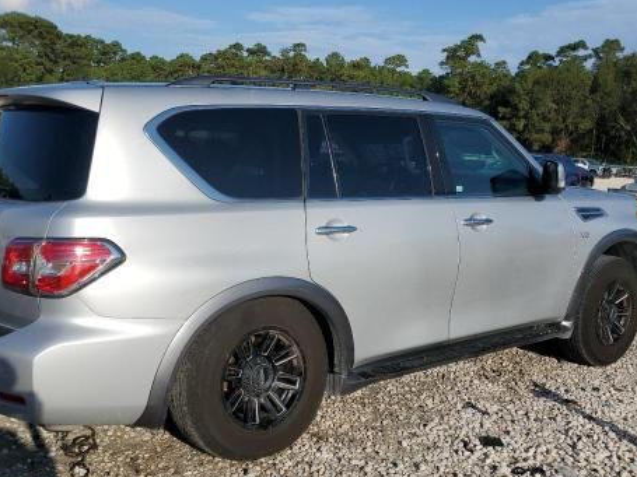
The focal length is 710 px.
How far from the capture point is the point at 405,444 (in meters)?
3.79

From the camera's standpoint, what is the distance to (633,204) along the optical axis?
5412 mm

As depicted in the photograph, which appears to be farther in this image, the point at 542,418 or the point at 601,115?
the point at 601,115

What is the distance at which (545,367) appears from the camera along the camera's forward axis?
5.16 meters

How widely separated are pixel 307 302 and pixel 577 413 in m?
1.97

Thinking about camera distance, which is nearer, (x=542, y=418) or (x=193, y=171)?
(x=193, y=171)

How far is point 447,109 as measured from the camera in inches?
171

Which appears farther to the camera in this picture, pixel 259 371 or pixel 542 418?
pixel 542 418

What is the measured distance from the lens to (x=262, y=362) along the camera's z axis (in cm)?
339

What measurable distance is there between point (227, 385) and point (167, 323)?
50cm

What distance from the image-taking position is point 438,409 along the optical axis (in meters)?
4.28

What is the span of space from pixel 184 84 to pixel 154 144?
18.4 inches

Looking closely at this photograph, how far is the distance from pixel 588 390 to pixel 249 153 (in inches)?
112

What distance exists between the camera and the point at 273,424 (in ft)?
11.3

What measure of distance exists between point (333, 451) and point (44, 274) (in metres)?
1.74

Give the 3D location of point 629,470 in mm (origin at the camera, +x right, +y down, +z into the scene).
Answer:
(1555, 1165, 3626)

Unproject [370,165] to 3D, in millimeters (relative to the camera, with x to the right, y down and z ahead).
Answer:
(280, -395, 3882)

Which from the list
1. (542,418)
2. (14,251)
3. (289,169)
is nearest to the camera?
(14,251)

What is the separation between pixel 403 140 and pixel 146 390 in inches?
80.6

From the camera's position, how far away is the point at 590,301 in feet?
16.2

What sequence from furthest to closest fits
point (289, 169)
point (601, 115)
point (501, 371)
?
point (601, 115) > point (501, 371) > point (289, 169)

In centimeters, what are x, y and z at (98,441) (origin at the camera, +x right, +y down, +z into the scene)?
(-114, 106, 365)

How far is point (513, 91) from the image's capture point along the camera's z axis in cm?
7057
